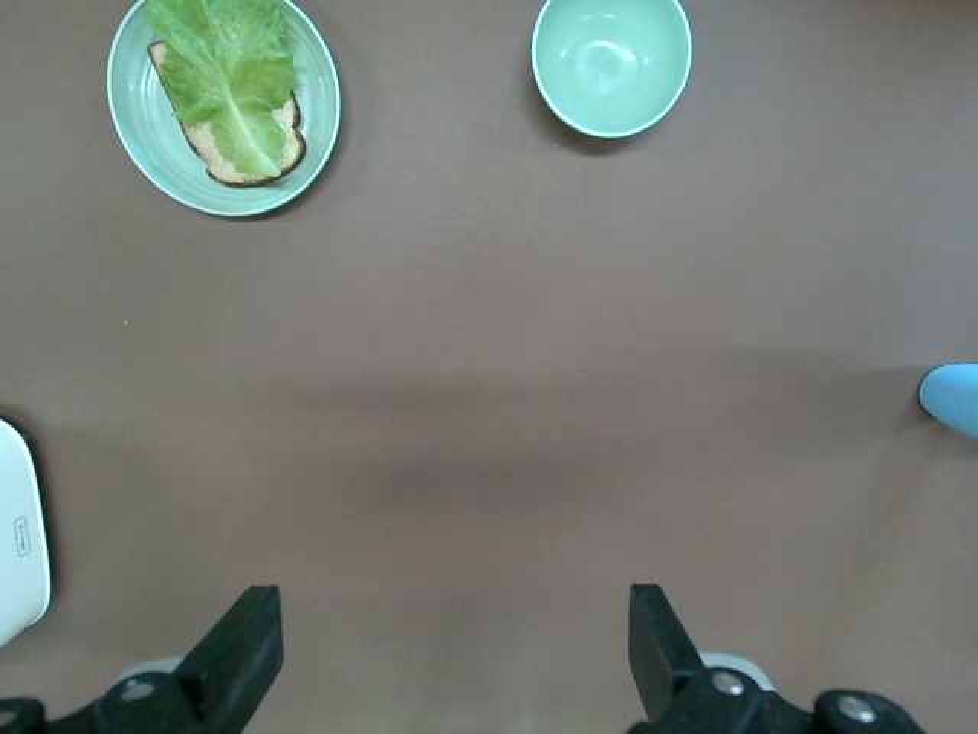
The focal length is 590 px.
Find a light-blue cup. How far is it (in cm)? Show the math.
Pixel: (613, 60)
Opposite edges: (534, 68), (689, 68)
Size in pixels = 689 - 534 = 155 px
Real size: about 13.1 cm
Depth = focal length * real size / size in pixels = 590 * 13.1 / 155 = 49.9 cm
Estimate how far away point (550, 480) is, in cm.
61.5
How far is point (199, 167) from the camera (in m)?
0.536
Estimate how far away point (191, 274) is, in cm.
56.4
